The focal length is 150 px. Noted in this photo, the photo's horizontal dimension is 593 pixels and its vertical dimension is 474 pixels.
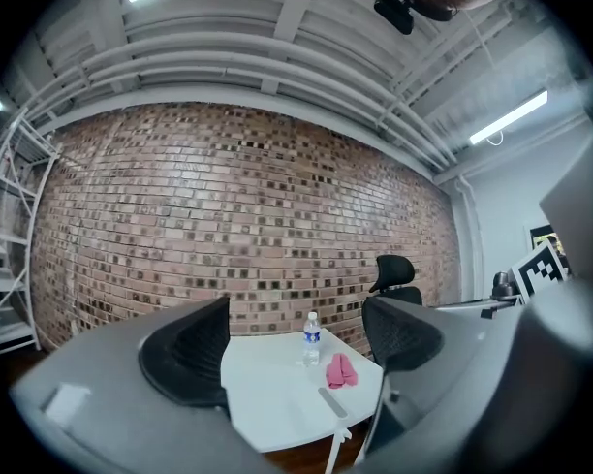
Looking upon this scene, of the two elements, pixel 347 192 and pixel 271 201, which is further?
pixel 347 192

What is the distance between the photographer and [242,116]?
2.829ft

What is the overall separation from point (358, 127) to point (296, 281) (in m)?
1.649

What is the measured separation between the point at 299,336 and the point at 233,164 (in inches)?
42.35

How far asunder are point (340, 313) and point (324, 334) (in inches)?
8.07

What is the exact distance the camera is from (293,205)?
88.5 cm

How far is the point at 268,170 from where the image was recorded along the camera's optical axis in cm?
86.8

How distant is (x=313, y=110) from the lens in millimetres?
1099

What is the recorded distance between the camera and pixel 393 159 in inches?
55.55

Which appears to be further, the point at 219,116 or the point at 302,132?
the point at 302,132

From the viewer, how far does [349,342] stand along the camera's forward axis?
858 mm

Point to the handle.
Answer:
(331, 402)

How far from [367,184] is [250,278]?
1.170 meters

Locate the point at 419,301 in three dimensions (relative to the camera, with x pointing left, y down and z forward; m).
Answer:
(-0.696, 0.376, 0.652)

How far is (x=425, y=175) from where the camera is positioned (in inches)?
66.99

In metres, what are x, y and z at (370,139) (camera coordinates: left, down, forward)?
(-0.818, -1.072, 1.313)

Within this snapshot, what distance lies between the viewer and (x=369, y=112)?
1.028 m

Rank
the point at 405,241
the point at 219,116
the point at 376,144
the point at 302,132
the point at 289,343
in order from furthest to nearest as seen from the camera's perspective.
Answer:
the point at 376,144
the point at 405,241
the point at 302,132
the point at 219,116
the point at 289,343
